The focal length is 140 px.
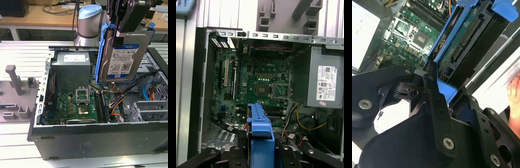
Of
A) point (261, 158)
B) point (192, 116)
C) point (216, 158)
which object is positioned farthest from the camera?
point (192, 116)

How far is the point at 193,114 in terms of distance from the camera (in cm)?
28.9

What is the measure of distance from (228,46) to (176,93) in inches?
9.62

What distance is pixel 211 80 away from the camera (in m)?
0.415

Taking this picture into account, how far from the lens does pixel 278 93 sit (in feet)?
1.502

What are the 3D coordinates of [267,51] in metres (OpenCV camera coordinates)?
(0.017, -0.077, 0.333)

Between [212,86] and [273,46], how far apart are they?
0.754 feet

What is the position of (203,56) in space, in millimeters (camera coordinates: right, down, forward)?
(-122, -61, 295)

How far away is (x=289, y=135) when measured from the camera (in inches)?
15.62

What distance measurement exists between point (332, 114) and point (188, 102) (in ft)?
1.432

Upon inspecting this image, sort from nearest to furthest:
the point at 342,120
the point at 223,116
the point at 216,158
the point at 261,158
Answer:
the point at 216,158 → the point at 261,158 → the point at 342,120 → the point at 223,116

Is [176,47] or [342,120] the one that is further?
[176,47]

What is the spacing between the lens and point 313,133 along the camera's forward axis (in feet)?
1.474

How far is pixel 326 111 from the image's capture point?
1.395 feet

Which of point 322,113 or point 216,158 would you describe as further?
point 322,113

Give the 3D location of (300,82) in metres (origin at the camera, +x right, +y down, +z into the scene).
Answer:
(0.107, -0.005, 0.375)

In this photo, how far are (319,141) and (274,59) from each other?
28.3 centimetres

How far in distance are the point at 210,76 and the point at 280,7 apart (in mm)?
324

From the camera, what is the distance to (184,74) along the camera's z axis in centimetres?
45.8

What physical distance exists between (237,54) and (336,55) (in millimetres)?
278

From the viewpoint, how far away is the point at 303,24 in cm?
47.9

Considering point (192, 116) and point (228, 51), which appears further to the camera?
point (228, 51)

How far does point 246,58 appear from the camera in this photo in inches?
17.83
